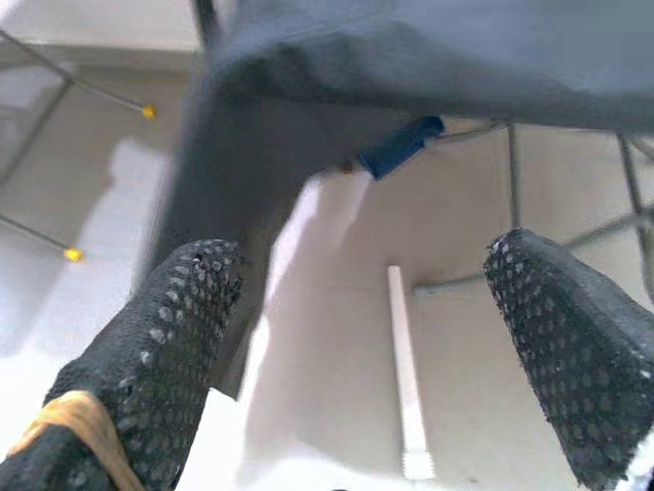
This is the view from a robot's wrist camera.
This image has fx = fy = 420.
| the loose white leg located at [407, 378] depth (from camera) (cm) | 70.5 |
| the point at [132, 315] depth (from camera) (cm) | 6.7 |
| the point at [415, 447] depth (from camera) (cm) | 64.6 |
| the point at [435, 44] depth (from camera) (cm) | 13.3 |
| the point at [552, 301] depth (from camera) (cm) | 7.4 |
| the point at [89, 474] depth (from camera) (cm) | 5.7 |
